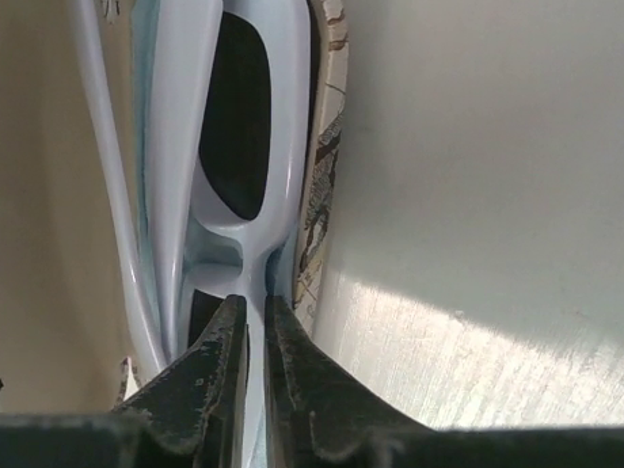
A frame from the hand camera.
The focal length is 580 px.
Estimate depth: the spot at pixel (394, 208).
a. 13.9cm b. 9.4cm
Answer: a
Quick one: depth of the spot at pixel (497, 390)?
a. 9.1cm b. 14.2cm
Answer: b
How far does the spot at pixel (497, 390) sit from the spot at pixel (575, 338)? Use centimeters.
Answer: 2.4cm.
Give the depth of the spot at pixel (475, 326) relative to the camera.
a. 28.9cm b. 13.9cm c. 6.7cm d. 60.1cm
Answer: b
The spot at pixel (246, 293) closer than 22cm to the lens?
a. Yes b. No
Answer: a
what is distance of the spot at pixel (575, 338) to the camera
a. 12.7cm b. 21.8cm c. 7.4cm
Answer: a
